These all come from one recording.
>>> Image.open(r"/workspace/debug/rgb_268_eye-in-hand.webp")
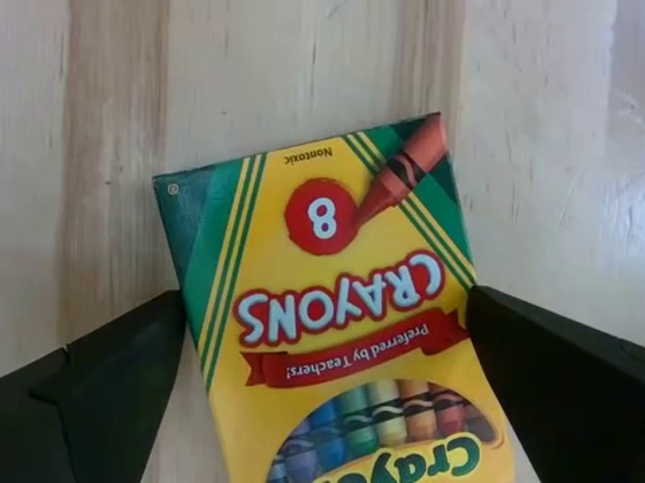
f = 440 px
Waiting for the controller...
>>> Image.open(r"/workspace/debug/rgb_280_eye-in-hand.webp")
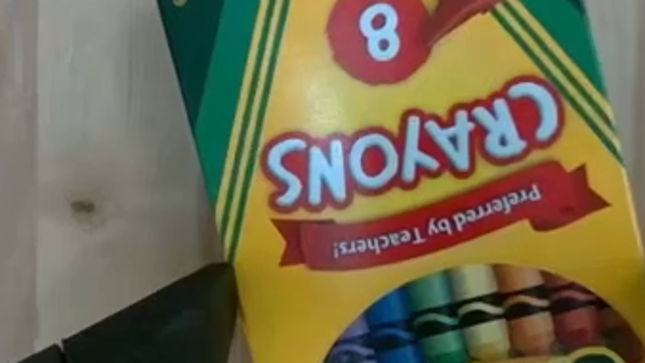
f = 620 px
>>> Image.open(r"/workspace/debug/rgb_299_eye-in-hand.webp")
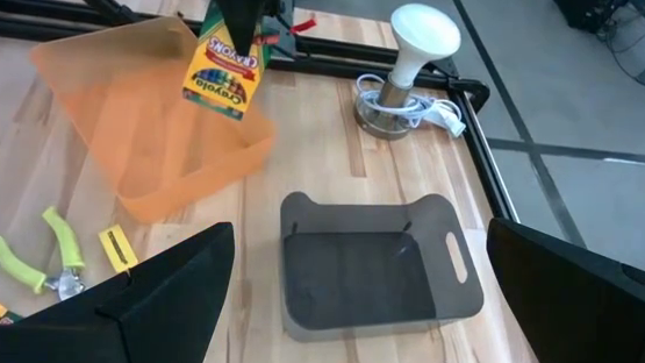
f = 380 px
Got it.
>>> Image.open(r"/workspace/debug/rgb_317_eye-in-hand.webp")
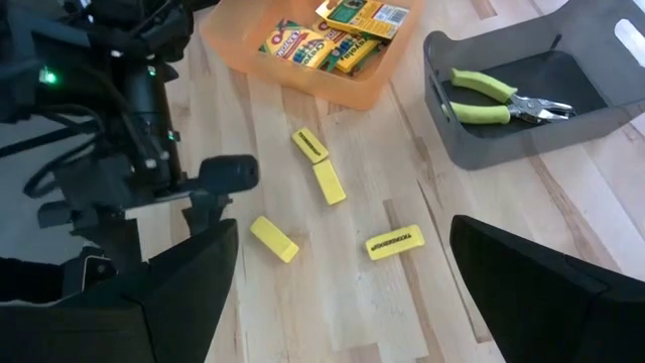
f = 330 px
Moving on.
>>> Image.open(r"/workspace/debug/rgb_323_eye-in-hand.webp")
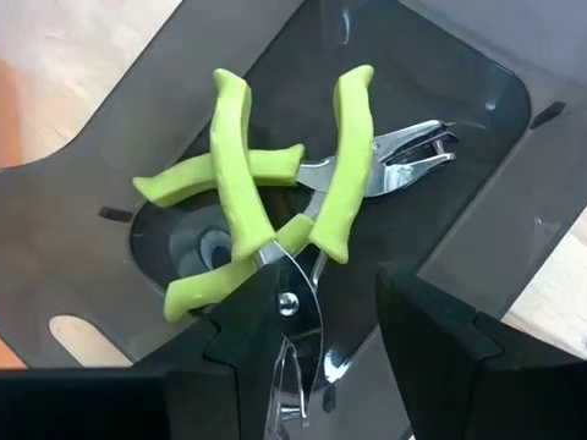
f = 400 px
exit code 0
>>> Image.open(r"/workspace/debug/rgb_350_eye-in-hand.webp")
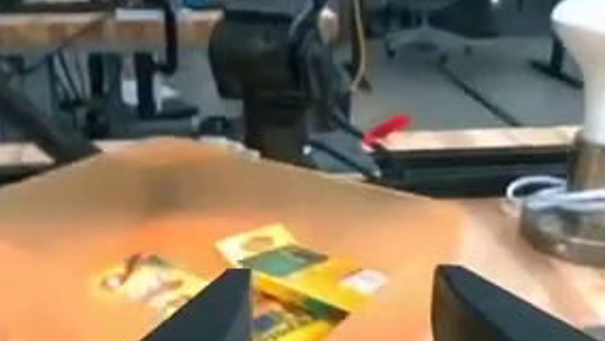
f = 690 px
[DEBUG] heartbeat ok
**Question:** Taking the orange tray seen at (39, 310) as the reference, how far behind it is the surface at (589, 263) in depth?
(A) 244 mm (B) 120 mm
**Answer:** (B) 120 mm

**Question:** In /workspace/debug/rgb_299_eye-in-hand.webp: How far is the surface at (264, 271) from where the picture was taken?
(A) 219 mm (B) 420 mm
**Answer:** (B) 420 mm

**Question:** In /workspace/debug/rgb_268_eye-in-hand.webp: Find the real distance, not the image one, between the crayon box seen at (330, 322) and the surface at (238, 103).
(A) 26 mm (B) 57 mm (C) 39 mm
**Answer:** (B) 57 mm

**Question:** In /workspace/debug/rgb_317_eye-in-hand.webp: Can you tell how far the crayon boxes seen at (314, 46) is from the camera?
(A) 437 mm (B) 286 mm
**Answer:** (A) 437 mm

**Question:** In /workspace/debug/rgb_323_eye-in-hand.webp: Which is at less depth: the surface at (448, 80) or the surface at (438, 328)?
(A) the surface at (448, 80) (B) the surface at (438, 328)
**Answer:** (B) the surface at (438, 328)

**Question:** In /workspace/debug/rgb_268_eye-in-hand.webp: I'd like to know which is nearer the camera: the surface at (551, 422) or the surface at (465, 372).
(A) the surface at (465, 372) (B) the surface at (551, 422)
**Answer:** (B) the surface at (551, 422)

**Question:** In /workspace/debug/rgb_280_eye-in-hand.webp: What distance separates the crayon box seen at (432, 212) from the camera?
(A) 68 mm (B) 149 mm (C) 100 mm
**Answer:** (C) 100 mm

